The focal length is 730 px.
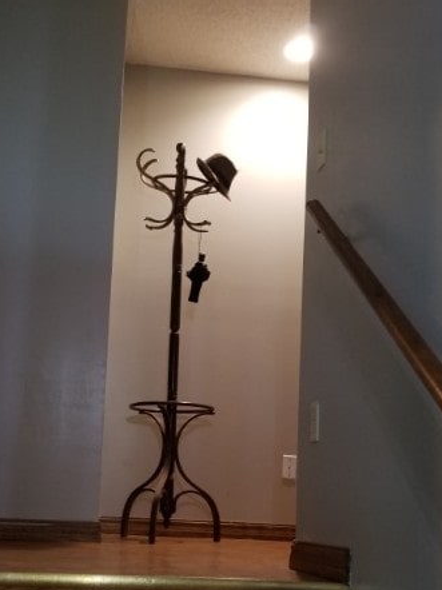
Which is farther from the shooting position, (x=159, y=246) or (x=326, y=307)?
(x=159, y=246)

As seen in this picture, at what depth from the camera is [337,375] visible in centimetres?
199

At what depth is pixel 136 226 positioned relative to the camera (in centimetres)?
360

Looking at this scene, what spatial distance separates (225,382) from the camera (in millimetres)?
3520

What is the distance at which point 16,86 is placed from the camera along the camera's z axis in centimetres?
311

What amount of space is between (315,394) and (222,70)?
7.29 ft

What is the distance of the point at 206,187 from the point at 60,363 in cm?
95

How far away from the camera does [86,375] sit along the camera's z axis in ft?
9.59

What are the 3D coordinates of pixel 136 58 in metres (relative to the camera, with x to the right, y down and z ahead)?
(-0.42, -1.17, 3.75)

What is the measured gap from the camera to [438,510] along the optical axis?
55.5 inches

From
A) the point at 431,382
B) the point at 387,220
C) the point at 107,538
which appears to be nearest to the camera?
the point at 431,382

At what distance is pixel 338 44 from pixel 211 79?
170cm

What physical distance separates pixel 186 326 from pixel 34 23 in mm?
1497

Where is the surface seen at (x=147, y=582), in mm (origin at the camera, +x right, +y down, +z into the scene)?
(-174, 686, 1686)

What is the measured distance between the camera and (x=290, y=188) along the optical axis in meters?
3.79

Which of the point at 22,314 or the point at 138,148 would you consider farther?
the point at 138,148

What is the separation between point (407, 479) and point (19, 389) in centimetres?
178

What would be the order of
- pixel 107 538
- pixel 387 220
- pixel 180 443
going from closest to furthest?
pixel 387 220
pixel 107 538
pixel 180 443

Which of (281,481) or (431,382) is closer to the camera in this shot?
(431,382)

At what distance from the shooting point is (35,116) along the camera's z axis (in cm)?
309

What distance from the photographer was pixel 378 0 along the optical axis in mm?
1969

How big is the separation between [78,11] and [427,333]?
7.77 ft

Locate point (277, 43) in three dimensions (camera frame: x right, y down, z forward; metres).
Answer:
(0.25, -1.17, 3.57)
